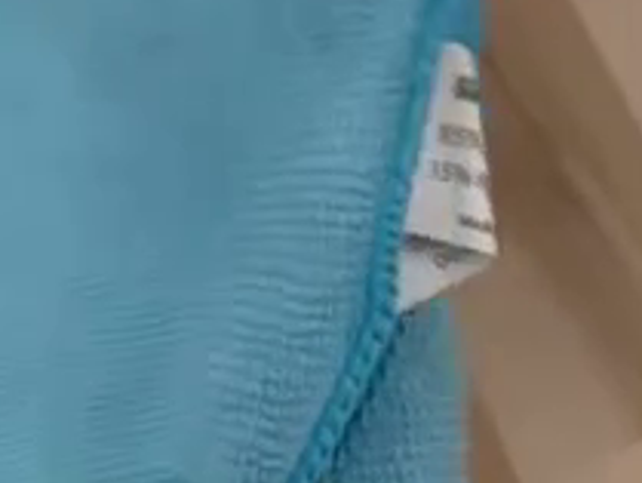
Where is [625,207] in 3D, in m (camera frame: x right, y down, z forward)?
(0.052, -0.005, 0.183)

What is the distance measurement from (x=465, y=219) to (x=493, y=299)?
0.155 feet

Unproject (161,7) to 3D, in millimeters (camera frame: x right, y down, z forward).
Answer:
(-33, -47, 206)

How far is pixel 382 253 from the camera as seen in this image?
0.141 meters

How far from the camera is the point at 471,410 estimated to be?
0.585ft

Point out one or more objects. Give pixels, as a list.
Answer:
- white tag (450, 173)

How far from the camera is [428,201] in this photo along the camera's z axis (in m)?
0.140

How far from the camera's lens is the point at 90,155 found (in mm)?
205

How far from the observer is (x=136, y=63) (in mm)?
205

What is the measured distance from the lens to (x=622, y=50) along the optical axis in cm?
19.1

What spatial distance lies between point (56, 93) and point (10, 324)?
50 millimetres

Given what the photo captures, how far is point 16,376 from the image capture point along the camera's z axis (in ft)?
0.642

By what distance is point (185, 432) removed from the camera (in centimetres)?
17.9
